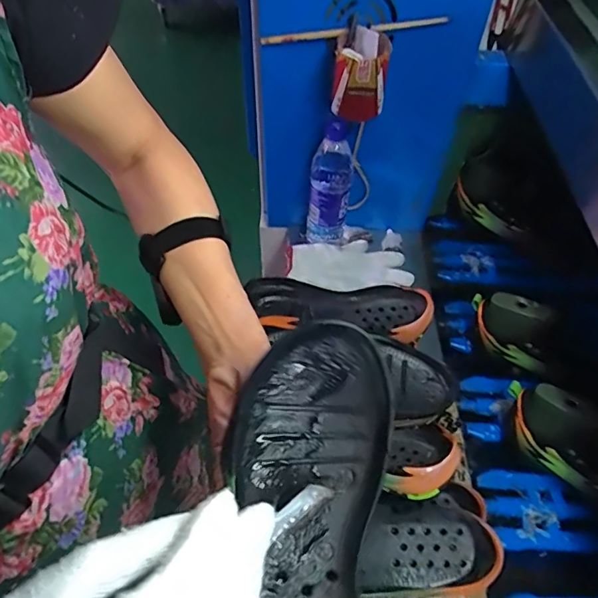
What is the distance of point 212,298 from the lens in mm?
387

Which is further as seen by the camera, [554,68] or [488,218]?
[488,218]

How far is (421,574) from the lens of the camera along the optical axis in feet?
1.59

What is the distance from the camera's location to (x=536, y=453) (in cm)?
61.1

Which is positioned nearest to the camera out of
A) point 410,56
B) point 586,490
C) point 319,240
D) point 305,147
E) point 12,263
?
point 12,263

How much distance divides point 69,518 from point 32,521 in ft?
0.09

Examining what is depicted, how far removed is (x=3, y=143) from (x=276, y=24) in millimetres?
594

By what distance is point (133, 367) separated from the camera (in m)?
0.42

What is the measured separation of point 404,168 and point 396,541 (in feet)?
1.78

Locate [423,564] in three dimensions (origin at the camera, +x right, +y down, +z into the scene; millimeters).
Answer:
(125, 266, 491)

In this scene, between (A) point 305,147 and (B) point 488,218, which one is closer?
(A) point 305,147

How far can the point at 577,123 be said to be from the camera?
490 mm

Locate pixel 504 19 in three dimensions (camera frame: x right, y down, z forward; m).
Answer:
(0.269, -0.366, 0.640)

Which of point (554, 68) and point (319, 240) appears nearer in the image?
point (554, 68)

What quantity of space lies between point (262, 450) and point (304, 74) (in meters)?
0.51

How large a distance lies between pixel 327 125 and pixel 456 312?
368 millimetres

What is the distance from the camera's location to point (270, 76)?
2.183 feet

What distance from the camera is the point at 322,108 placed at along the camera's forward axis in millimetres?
650

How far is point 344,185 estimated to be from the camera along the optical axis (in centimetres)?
74.4

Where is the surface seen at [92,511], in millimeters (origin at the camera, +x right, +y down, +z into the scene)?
(-154, 158, 365)

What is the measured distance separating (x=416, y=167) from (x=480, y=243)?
20.7cm

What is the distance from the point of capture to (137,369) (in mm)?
428

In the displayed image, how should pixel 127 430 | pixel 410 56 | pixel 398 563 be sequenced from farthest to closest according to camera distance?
pixel 410 56, pixel 398 563, pixel 127 430
